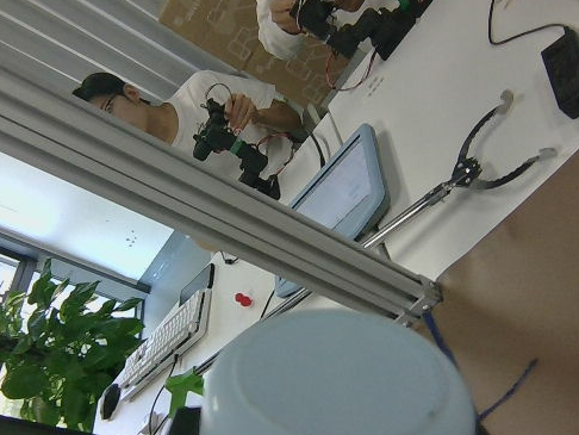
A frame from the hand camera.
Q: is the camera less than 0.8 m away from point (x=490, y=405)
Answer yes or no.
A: yes
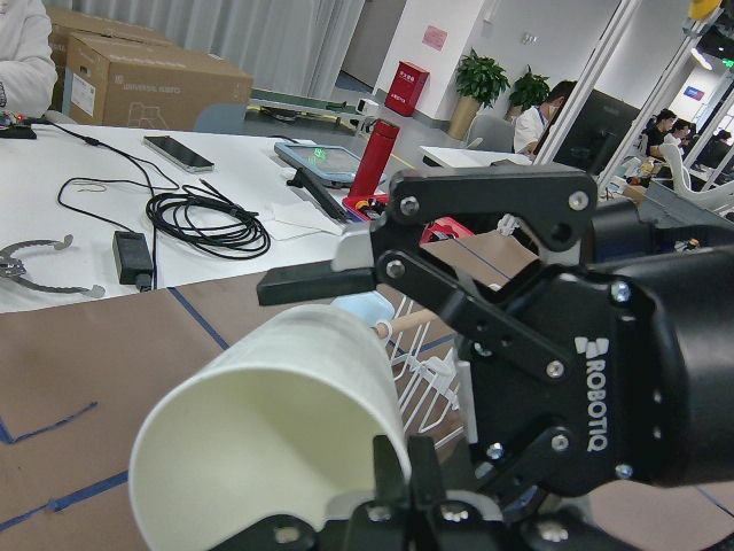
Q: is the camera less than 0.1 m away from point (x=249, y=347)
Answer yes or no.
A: no
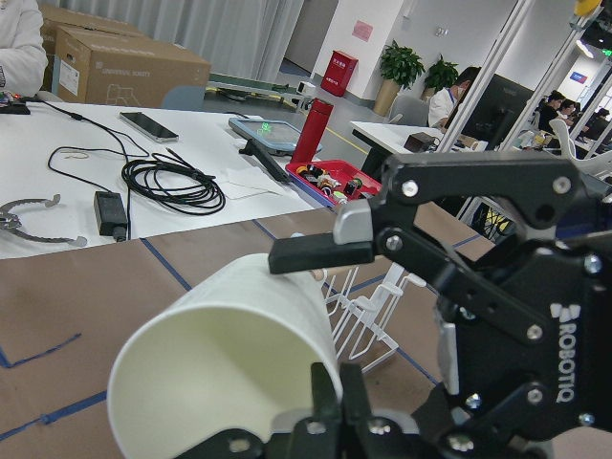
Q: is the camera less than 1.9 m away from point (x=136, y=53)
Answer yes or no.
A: no
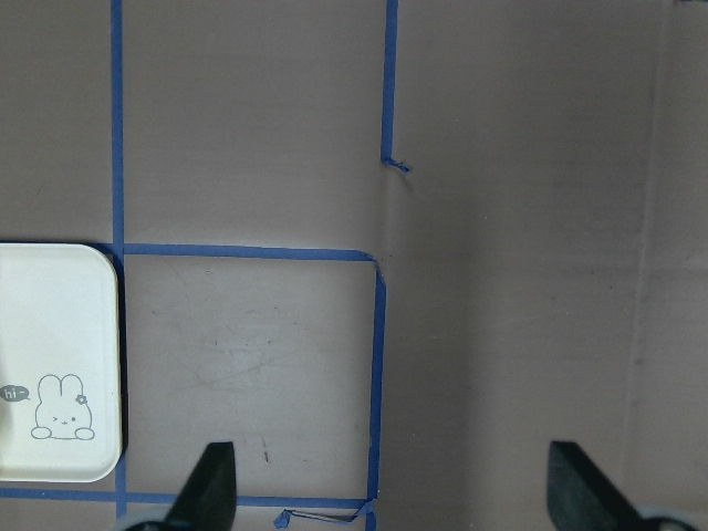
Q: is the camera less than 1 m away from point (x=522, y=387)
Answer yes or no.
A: yes
